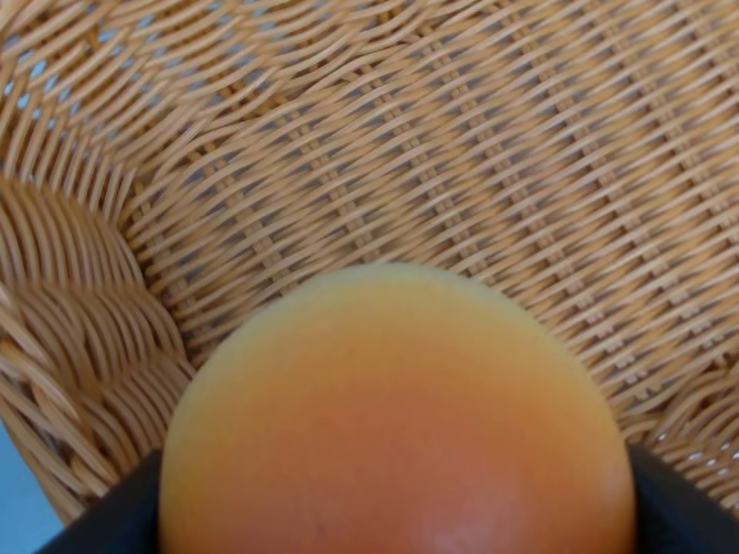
Input: I'd like to know which is nearer the camera: the surface at column 242, row 206 or the surface at column 183, row 494. Answer in a sentence.
Output: Between the surface at column 242, row 206 and the surface at column 183, row 494, the one more in the foreground is the surface at column 183, row 494.
Input: Guess how far the surface at column 187, row 351 is from the lens. Give it in centimetres. Answer in a sentence.
Output: Looking through the camera, the surface at column 187, row 351 is about 20.0 centimeters away.
Input: Length of the straight line joining the surface at column 711, row 430 and the surface at column 242, row 206 in centimetres? Answer in a sentence.
Output: The distance of the surface at column 711, row 430 from the surface at column 242, row 206 is about 13.2 centimeters.
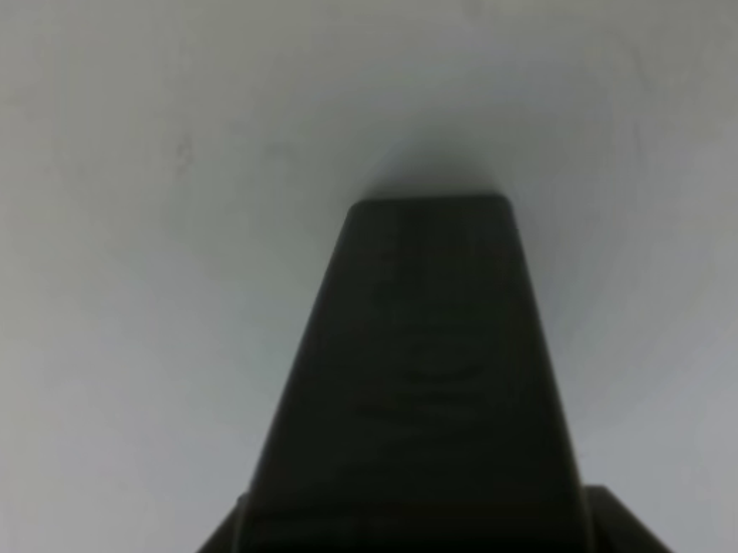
Input: Guess how far the surface at column 650, row 304 is from the lens. Give it in centimetres. Answer in a sentence.
Output: Looking through the camera, the surface at column 650, row 304 is about 17.6 centimeters away.
Input: Length of the straight line joining the surface at column 268, row 246 and the surface at column 605, row 147 in centimetres? Answer in a sentence.
Output: The distance of the surface at column 268, row 246 from the surface at column 605, row 147 is about 7.0 centimeters.
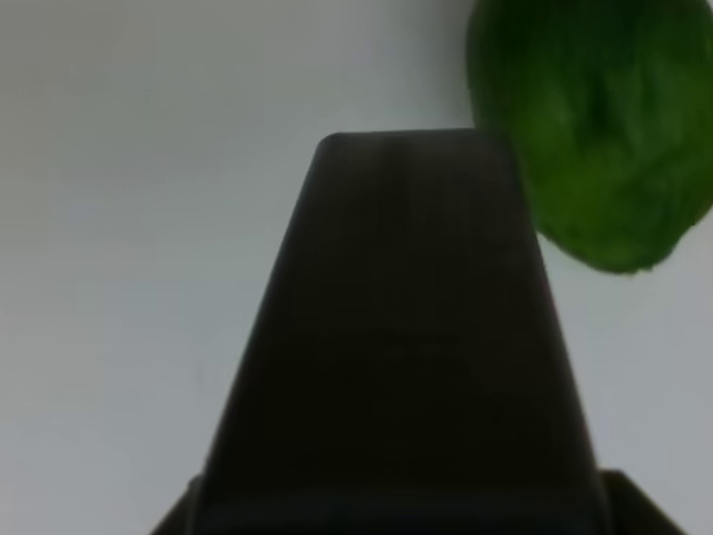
Input: Guess how far the surface at column 130, row 219 is from the lens. Give it in centimetres. Answer in a sentence.
Output: Looking through the camera, the surface at column 130, row 219 is about 28.4 centimeters away.
Input: Length of the straight line joining the surface at column 169, row 298 and the surface at column 651, row 10 in centimetres? Answer in a sentence.
Output: The distance of the surface at column 169, row 298 from the surface at column 651, row 10 is about 15.0 centimeters.
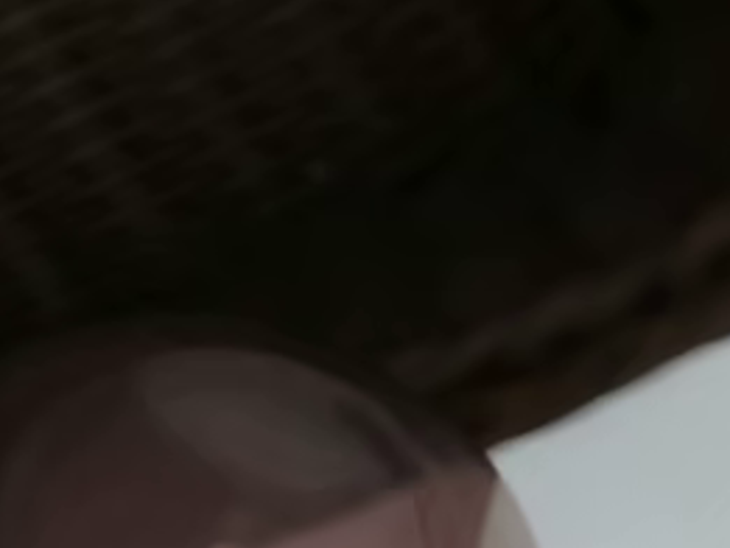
Input: Guess how far the surface at column 686, row 239 is from the lens. Give it in centimetres. Answer in a sentence.
Output: Looking through the camera, the surface at column 686, row 239 is about 19.8 centimeters away.
Input: Length of the straight line joining the surface at column 169, row 23 and the surface at column 116, row 177 in centimetres? Answer in a sentence.
Output: The distance of the surface at column 169, row 23 from the surface at column 116, row 177 is about 2.6 centimeters.
